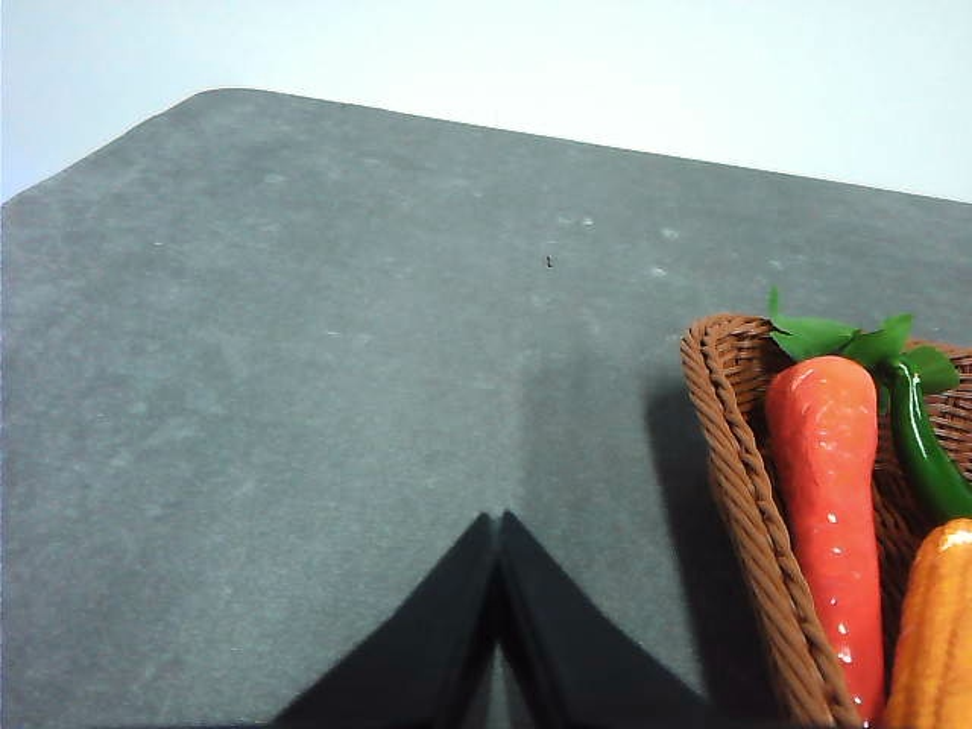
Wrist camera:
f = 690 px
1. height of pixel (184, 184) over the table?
around 0.0 inches
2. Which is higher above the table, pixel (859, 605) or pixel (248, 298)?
pixel (859, 605)
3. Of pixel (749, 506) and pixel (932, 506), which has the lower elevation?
pixel (932, 506)
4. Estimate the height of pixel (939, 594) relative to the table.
around 2.0 inches
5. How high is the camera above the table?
around 8.4 inches
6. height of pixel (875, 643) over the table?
around 1.4 inches
